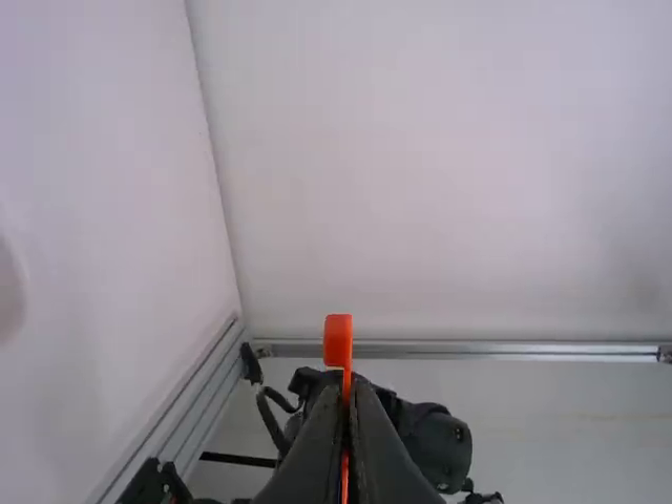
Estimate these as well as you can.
From the camera's viewpoint, the closer of the surface at column 498, row 187 and the surface at column 108, row 413 is the surface at column 108, row 413.
The photo places the surface at column 174, row 277 at a depth of 0.73 metres.
The segment joining the surface at column 174, row 277 and the surface at column 498, row 187 has a length of 0.65 metres.
From the surface at column 117, row 183 to the surface at column 108, row 413 it is 0.32 metres.
From the camera's viewpoint, the farther of the surface at column 117, row 183 and the surface at column 244, row 149 is the surface at column 244, row 149.
Seen from the camera, the surface at column 471, row 17 lies at a depth of 0.74 metres.
In this image, the depth of the surface at column 614, row 160 is roughly 0.79 metres.
